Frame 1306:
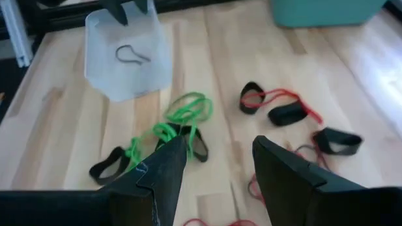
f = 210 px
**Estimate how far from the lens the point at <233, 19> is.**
approx. 0.441 meters

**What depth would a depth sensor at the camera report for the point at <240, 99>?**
approx. 0.309 meters

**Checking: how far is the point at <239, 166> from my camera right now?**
approx. 0.271 meters

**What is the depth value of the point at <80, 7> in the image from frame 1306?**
approx. 0.494 meters

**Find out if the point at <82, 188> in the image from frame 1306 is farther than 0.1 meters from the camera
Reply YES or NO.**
YES

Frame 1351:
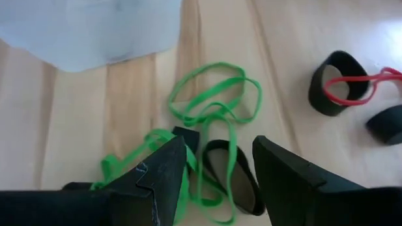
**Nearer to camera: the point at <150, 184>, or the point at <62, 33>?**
the point at <150, 184>

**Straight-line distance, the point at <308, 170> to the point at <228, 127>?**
approx. 0.094 meters

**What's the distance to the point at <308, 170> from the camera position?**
approx. 0.070 meters

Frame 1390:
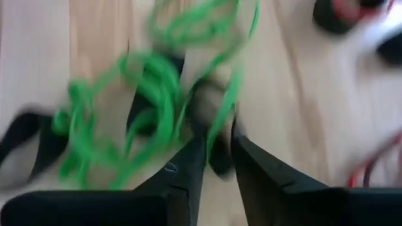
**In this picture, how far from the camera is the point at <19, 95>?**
approx. 0.129 meters

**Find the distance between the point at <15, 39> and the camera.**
approx. 0.136 meters

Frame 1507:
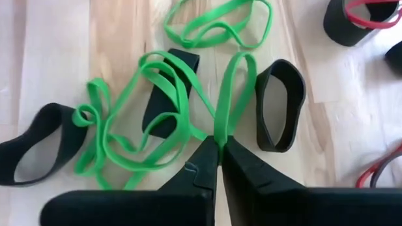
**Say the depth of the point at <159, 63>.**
approx. 0.122 meters

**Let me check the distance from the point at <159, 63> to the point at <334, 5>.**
approx. 0.124 meters

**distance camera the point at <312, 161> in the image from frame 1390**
approx. 0.126 meters

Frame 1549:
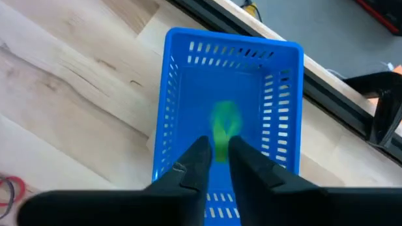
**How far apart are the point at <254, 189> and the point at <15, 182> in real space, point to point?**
approx. 0.229 meters

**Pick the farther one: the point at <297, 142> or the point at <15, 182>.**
the point at <15, 182>

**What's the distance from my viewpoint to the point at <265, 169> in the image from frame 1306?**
approx. 0.089 meters

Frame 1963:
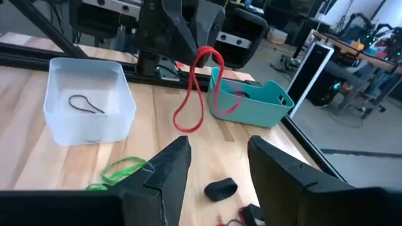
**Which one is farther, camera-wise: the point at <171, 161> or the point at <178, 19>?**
the point at <178, 19>

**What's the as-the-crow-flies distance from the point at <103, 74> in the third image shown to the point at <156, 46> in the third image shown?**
approx. 0.038 meters

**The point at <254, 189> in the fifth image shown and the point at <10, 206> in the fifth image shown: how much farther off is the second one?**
approx. 0.123 meters

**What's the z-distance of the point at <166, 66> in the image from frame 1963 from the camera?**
approx. 0.595 meters

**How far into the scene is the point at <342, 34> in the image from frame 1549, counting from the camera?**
approx. 1.137 meters

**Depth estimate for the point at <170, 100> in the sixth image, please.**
approx. 0.521 meters

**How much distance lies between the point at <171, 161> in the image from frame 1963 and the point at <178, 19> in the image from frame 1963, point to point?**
approx. 0.130 meters

